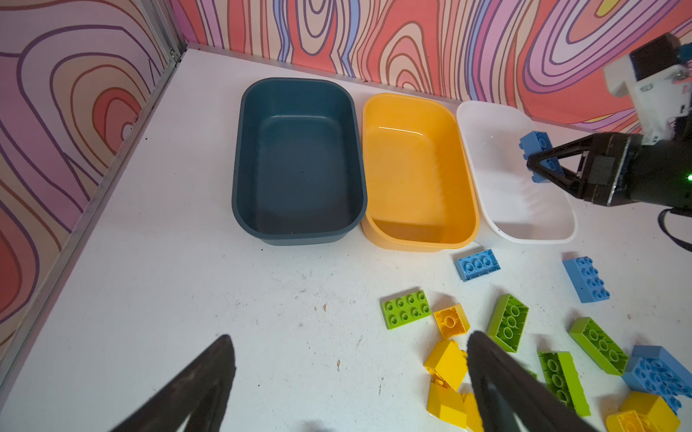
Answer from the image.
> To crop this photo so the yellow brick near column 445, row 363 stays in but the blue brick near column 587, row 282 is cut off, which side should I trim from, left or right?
right
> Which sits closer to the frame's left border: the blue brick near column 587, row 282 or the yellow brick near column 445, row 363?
the yellow brick
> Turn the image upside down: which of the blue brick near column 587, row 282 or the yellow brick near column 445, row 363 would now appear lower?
the blue brick
